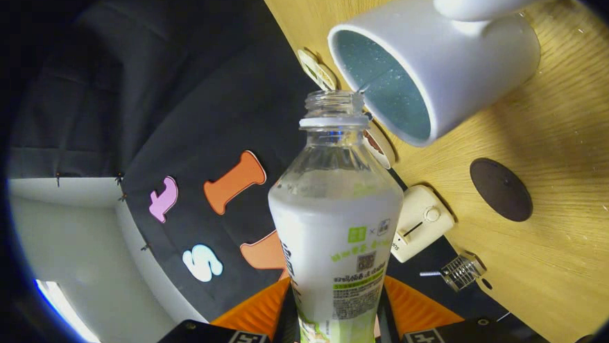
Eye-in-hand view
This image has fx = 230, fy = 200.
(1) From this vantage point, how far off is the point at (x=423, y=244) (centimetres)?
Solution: 38.6 centimetres
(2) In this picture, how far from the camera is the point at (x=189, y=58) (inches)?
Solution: 35.2 inches
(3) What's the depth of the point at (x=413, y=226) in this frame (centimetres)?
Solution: 38.8 centimetres
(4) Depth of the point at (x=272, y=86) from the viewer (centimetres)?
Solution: 88.0 centimetres
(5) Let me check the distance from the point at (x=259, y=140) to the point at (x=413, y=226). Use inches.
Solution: 26.2 inches
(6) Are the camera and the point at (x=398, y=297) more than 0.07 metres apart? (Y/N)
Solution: Y
